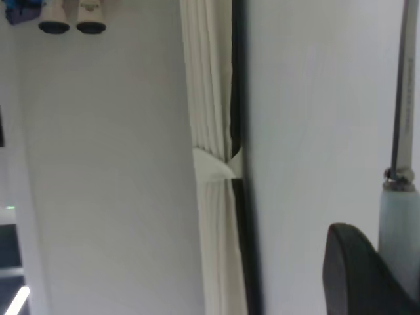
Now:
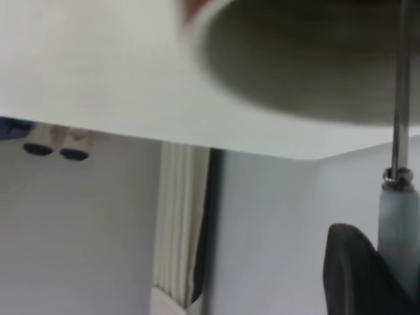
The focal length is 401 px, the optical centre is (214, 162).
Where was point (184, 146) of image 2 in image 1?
out of view
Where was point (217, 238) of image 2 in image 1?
[249, 92]
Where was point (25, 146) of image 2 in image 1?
[40, 25]
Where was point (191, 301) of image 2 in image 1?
[232, 155]
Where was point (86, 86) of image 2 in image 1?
out of view
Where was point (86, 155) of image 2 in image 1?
[104, 27]
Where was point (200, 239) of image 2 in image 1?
[232, 96]
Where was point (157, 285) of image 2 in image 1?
[197, 145]
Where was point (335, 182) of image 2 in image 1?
out of view
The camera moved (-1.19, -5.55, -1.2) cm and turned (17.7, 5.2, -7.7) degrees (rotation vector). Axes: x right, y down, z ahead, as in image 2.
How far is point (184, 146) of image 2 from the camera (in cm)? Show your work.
Match in image 1: out of view, so can't triangulate
Depth ≈ 131.4 cm
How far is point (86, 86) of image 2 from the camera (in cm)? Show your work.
Match in image 1: out of view, so can't triangulate
Depth ≈ 38.2 cm
